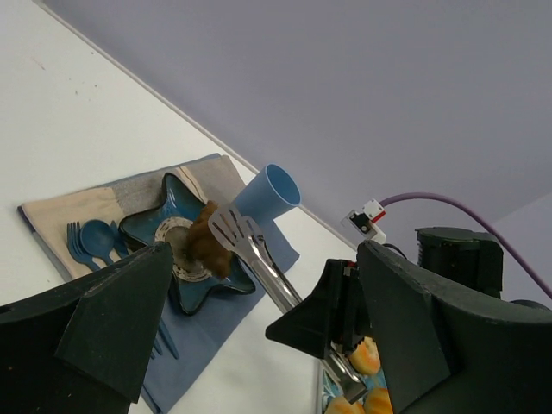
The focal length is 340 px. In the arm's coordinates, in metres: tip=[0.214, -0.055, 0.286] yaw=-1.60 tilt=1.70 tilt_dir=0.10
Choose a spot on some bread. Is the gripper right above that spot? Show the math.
Bread: pixel (202, 243)
Going straight down, the gripper lands at: (32, 410)
Gap right in the image ≈ 0.090 m
Gap up in the image ≈ 0.217 m
Image right, in the arm's axes = (cos(yaw), sin(yaw)) = (cos(-1.60), sin(-1.60)) = (-0.029, -1.000)
Image up, in the arm's axes = (-sin(yaw), cos(yaw)) = (1.000, -0.029)
Move = gap right × image right + gap up × image up = 0.090 × (-0.029, -1.000) + 0.217 × (1.000, -0.029) = (0.214, -0.096) m
New position = tip + move = (0.214, -0.055) + (0.214, -0.096) = (0.428, -0.151) m
Distance to move = √(0.214² + (-0.096)²) = 0.235 m
Lined up (within 0.02 m)? 0.235 ≥ 0.02, so no
